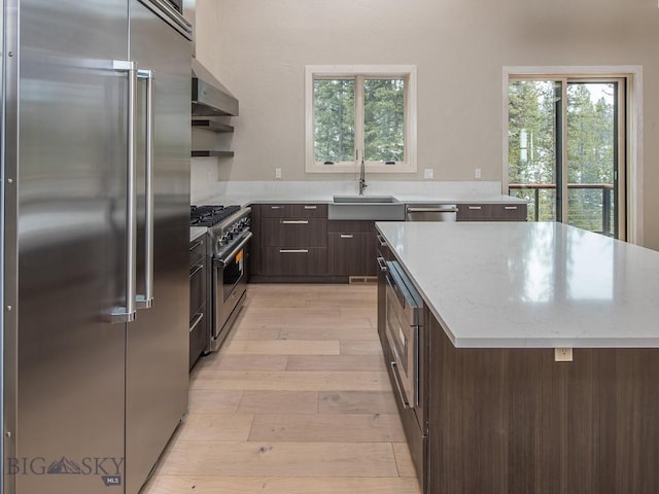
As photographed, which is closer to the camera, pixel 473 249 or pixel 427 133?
pixel 473 249

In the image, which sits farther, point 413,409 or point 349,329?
point 349,329

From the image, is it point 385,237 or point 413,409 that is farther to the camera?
point 385,237

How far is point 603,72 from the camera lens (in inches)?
234

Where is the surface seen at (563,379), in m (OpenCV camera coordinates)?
(0.65, 0.37, 1.43)

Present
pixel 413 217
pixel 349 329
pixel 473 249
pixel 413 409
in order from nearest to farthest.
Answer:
pixel 413 409 < pixel 473 249 < pixel 349 329 < pixel 413 217

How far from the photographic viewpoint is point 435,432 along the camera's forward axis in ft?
4.91

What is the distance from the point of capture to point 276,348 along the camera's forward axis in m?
3.48

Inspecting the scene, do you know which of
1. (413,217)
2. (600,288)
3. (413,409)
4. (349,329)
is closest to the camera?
(600,288)

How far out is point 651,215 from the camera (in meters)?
6.06

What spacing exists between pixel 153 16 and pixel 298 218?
11.9ft

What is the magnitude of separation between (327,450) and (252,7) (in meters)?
5.18

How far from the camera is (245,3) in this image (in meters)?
5.81

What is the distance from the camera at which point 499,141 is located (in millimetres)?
5973

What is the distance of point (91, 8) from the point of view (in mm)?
1313

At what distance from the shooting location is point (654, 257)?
2.02 meters

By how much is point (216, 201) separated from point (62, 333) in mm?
3927

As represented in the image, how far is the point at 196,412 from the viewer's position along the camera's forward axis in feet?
8.29

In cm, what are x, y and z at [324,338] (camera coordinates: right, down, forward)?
(-3, 66, 371)

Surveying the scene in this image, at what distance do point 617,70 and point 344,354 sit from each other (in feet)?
16.3

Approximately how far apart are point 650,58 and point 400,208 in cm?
353

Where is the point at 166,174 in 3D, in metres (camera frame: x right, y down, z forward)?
(-0.63, -0.28, 1.97)

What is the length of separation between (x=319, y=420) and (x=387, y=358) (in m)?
0.58
